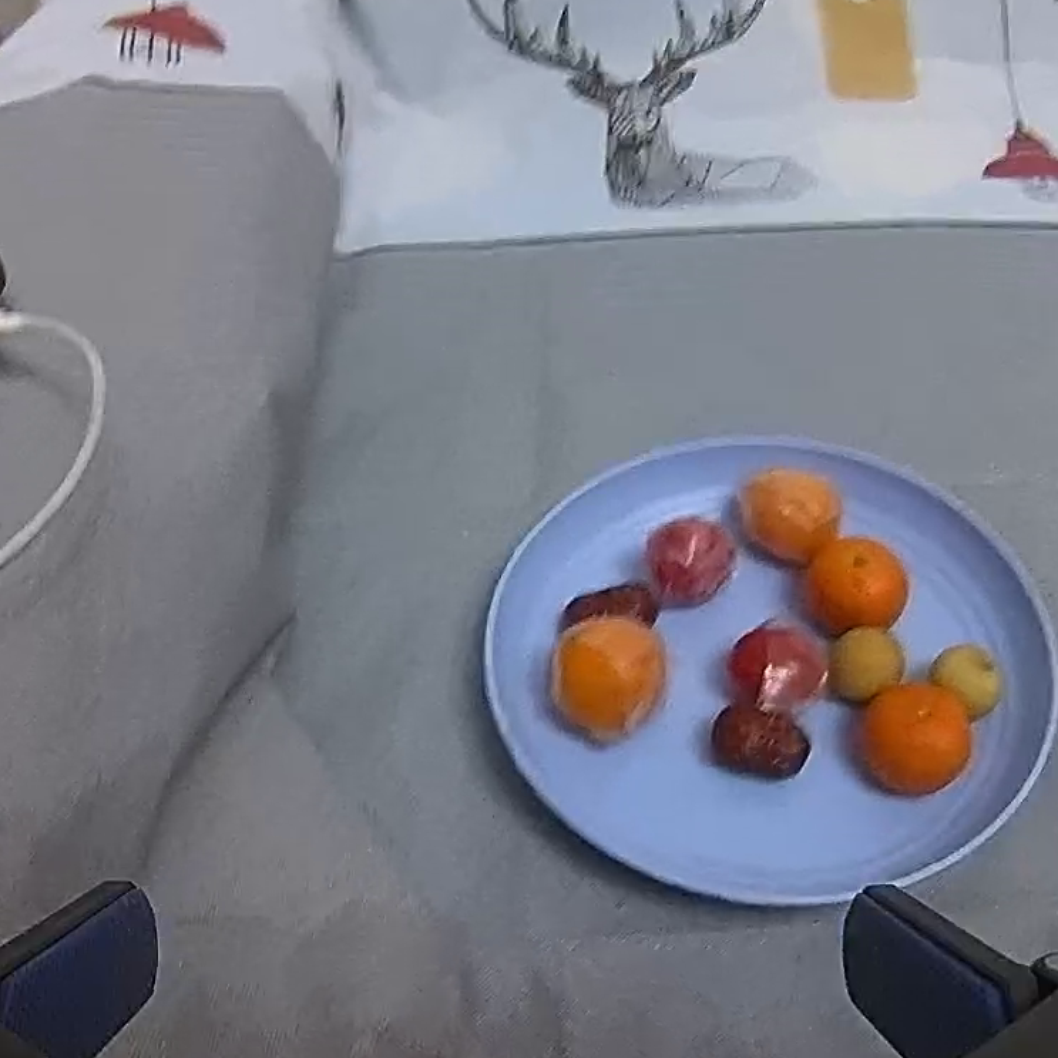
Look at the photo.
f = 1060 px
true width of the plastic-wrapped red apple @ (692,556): 3.2 cm
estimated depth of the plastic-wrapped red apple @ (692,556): 36.7 cm
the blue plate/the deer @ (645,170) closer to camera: the blue plate
